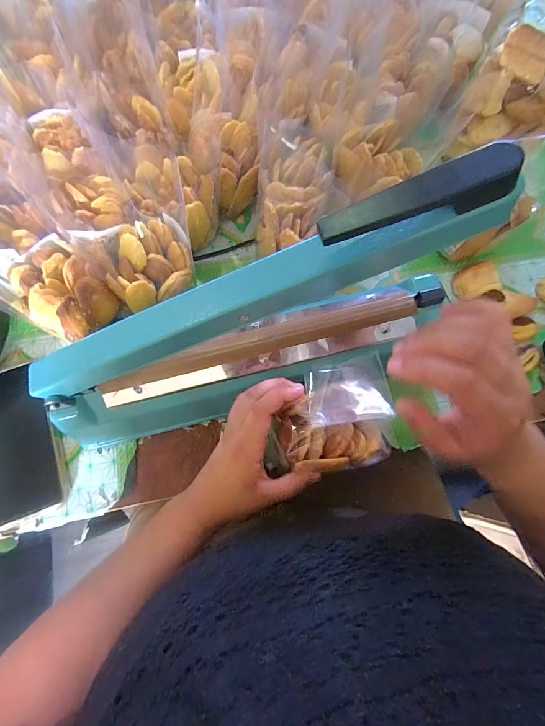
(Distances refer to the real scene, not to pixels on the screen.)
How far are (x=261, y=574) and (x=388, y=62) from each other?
558mm

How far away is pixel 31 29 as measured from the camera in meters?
0.451

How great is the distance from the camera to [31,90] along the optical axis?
0.432m

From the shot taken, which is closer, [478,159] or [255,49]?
[478,159]

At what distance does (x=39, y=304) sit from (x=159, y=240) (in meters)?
0.138

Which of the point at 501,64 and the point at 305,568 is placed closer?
the point at 305,568

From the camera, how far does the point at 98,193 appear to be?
0.398 metres

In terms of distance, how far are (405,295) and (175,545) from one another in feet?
0.988

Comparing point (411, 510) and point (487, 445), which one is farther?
point (411, 510)

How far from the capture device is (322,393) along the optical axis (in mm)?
309

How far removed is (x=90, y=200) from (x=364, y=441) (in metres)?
0.382

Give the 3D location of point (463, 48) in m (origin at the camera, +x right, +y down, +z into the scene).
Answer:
(0.240, -0.394, 0.451)

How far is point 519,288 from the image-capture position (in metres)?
0.445

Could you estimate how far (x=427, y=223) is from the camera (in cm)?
21.9

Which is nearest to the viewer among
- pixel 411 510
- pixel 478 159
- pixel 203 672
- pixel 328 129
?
pixel 203 672

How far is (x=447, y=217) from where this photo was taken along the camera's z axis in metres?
0.216

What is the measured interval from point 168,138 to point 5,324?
0.940 feet

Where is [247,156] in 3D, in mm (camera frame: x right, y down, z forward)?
(-29, -242, 420)

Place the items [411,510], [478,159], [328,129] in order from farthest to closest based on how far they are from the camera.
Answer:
[411,510] > [328,129] > [478,159]

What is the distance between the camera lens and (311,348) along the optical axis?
48.0cm

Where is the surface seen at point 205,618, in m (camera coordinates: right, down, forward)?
(-0.034, 0.132, 0.185)

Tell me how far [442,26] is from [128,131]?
16.56 inches

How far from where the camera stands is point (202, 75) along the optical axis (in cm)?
44.1
